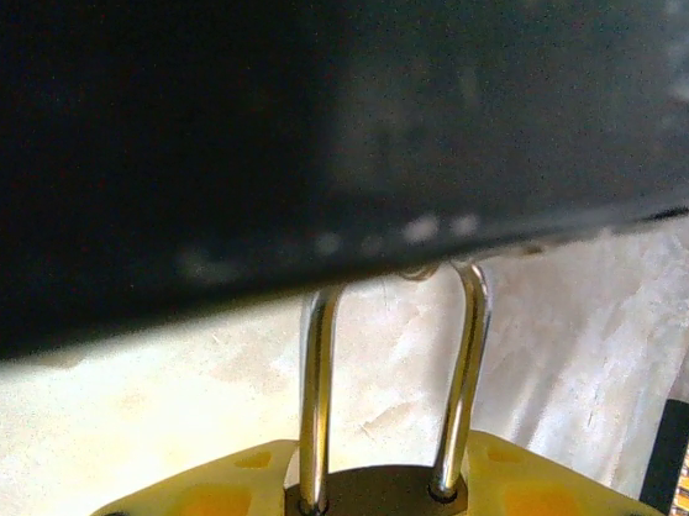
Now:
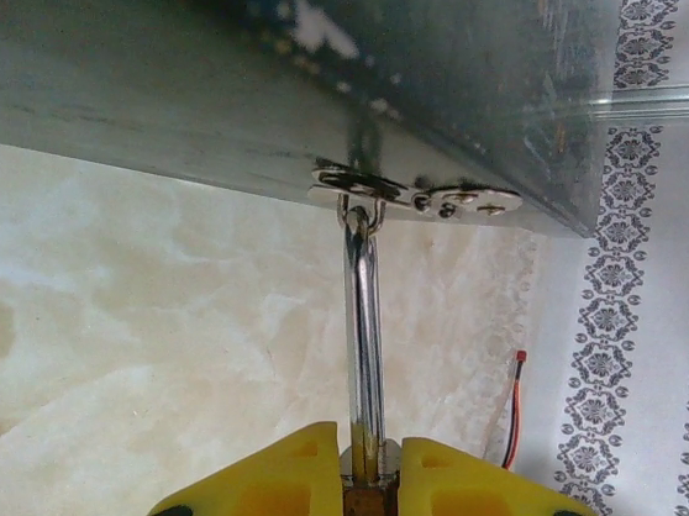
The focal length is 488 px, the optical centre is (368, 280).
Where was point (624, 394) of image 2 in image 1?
out of view
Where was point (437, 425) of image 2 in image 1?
[614, 334]
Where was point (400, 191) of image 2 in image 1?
moved
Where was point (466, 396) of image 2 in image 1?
[654, 298]
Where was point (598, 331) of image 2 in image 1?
out of view
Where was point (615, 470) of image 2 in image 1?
out of view
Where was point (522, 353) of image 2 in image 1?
out of view
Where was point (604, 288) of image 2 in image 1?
out of view
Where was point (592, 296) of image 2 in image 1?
out of view
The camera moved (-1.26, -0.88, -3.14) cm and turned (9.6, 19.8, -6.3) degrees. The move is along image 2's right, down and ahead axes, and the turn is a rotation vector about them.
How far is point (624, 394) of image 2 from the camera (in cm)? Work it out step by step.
In image 1: out of view, so can't triangulate
Estimated depth ≈ 60.2 cm
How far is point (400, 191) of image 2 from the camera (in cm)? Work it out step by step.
In image 1: it moved, so can't triangulate
Estimated depth ≈ 7.8 cm
